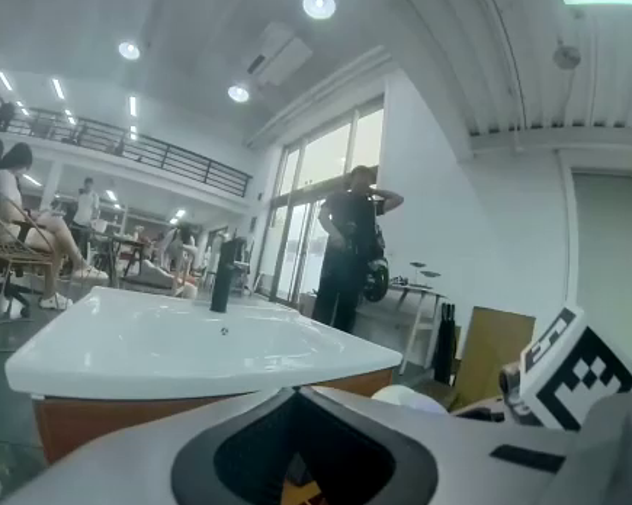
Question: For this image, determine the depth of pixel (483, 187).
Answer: Somewhere near 2.19 m.

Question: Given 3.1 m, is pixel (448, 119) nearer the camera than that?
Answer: yes

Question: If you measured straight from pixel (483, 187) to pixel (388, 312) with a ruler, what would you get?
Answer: I'd say 1.80 m.

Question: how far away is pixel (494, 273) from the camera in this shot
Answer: Pixel (494, 273) sits about 1.95 m away.

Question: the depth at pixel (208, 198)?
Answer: That's 5.78 m.

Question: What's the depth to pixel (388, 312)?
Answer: I'd estimate 2.52 m.

